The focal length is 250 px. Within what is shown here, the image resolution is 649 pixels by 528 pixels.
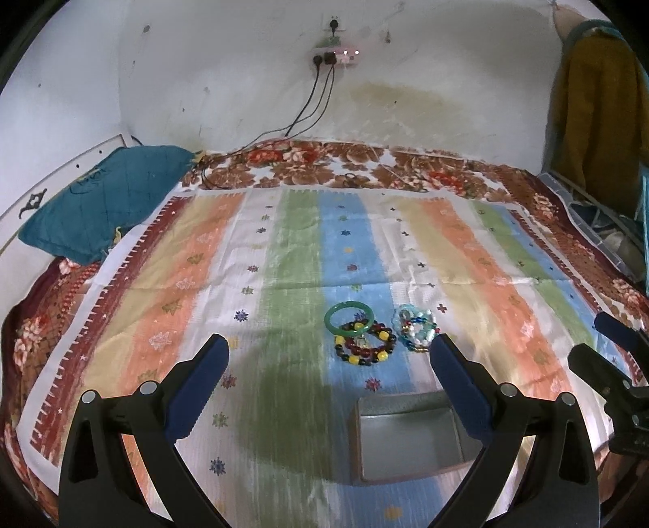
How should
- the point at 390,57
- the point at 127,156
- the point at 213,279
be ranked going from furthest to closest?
the point at 390,57, the point at 127,156, the point at 213,279

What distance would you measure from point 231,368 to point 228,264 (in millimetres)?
225

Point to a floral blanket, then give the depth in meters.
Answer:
(365, 163), 0.862 meters

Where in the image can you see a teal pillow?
[102, 203]

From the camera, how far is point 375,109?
0.82 meters

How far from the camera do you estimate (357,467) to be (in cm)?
16.9

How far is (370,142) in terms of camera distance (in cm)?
91.5

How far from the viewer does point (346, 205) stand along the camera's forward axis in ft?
2.16

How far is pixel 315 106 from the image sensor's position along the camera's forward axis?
0.81 m

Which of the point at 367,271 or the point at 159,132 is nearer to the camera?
the point at 367,271

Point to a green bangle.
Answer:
(350, 318)

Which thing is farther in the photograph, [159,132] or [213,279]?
[159,132]

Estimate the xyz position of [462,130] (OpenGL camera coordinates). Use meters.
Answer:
(0.587, 0.604, -0.861)

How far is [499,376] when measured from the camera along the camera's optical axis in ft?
0.94

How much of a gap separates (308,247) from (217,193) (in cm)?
40.3

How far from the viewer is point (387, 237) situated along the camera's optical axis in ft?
1.80

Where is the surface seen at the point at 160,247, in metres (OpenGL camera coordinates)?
(-0.398, 0.048, -0.492)

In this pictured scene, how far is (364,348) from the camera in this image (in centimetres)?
34.0

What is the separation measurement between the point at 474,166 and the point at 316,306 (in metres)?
0.98

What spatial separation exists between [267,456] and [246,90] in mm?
1071

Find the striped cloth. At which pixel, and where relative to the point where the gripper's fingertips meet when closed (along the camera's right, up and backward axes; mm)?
[284,260], offset (-85, 49, -347)
